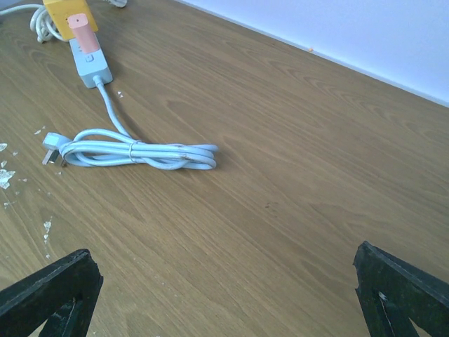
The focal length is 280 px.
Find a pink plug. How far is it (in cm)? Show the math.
Location: (78, 22)
Edge pixels: (75, 37), (92, 29)
Span in pixels = sqrt((92 - 75)^2 + (37 - 29)^2) = 19 px
Physical span: about 2.7 cm
Depth = focal length * physical span / span in pixels = 280 * 2.7 / 19 = 39.8 cm
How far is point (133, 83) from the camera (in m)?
0.425
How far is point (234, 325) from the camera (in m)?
0.231
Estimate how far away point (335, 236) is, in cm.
27.0
